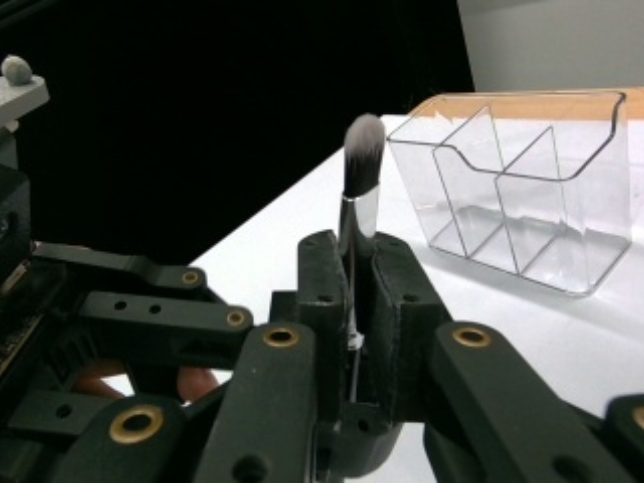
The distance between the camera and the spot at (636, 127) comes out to 36.4 cm.
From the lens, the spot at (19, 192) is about 11.1 cm away.
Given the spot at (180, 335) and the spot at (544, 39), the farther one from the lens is the spot at (544, 39).
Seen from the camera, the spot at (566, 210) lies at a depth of 22.7 cm.
